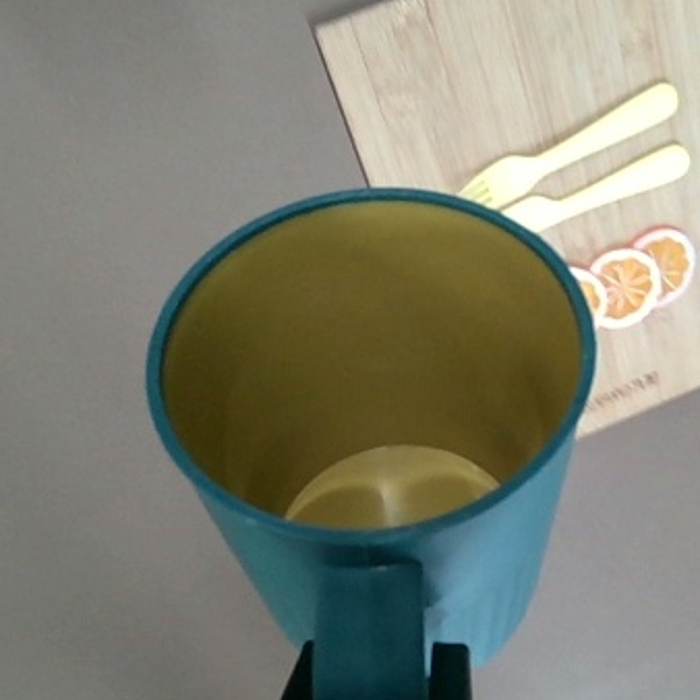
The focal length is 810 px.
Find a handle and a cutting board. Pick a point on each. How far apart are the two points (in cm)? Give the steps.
Handle: pixel (649, 106), depth ≈ 51.4 cm
Cutting board: pixel (471, 71), depth ≈ 48.5 cm
Gap in the image plane ≈ 11.6 cm
Depth gap = 51.4 - 48.5 = 2.9 cm
Total distance = sqrt(gap in the image plane^2 + depth gap^2) = sqrt(11.6^2 + 2.9^2) = 12.0 cm
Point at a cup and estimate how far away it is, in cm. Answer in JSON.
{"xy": [369, 367], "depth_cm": 21.4}
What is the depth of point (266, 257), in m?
0.175
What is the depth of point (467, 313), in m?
0.195
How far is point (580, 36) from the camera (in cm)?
49.1
